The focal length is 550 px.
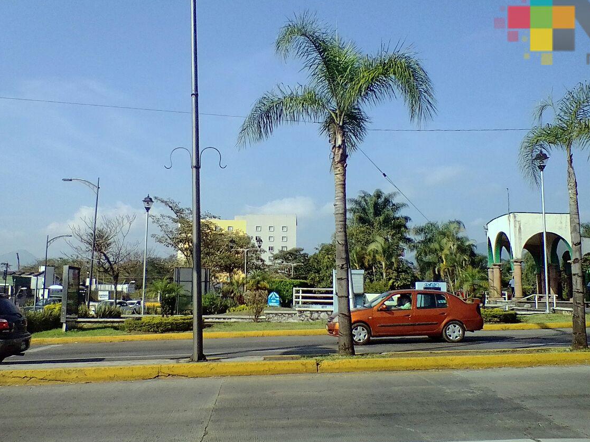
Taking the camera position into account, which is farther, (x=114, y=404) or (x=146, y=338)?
(x=146, y=338)

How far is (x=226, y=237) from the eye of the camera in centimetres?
5117

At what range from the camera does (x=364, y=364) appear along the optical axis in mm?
10200

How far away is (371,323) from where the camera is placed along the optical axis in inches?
613

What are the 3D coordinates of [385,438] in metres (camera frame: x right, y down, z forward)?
(1.02, 2.46, 6.20)

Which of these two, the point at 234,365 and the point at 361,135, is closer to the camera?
the point at 234,365

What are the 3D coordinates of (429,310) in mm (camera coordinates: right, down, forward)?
(3842, 2570, 15702)

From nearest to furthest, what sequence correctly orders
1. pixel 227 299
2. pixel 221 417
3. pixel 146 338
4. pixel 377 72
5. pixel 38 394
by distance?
1. pixel 221 417
2. pixel 38 394
3. pixel 377 72
4. pixel 146 338
5. pixel 227 299

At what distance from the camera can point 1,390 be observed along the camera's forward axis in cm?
899

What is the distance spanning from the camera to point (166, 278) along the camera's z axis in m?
26.5

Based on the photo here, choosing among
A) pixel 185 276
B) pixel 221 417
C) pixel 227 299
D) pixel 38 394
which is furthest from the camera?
pixel 227 299

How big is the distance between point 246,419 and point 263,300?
76.6ft

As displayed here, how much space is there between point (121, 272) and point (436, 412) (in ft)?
158

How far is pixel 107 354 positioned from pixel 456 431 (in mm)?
11497

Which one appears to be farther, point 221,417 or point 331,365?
point 331,365

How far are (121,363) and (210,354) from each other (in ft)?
12.8

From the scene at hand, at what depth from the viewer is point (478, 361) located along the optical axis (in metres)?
10.4

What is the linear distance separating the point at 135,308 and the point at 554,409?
2894 cm

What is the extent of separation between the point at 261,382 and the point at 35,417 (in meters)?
3.58

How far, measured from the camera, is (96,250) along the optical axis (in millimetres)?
36918

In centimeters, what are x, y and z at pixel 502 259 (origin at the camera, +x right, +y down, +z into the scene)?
(2198, 411, 5840)

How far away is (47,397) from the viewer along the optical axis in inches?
332

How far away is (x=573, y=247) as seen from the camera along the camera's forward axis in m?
12.4
